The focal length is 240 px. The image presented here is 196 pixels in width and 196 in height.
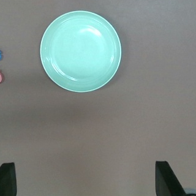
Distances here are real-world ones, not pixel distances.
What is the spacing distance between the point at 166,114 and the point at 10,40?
44.9 centimetres

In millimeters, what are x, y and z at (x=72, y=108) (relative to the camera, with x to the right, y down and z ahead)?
(-67, 28, 636)

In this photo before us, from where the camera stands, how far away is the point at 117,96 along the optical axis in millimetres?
623

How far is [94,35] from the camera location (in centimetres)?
58.2

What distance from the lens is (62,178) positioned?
0.689 metres

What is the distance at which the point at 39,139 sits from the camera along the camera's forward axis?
662mm

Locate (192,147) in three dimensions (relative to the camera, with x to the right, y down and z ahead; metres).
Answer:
(0.258, 0.134, 0.652)

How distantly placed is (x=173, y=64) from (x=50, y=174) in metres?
0.452

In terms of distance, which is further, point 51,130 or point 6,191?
point 51,130

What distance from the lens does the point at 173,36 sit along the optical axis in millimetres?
578

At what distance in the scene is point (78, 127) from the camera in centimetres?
64.8

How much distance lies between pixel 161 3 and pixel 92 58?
8.58 inches

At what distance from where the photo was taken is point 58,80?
59.9cm

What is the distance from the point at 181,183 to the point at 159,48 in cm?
38.5

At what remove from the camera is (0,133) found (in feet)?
2.169

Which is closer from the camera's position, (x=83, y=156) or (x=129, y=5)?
(x=129, y=5)

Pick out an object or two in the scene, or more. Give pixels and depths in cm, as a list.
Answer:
- mint green plate [80,51]: 59.4 cm

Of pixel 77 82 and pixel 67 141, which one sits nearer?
pixel 77 82
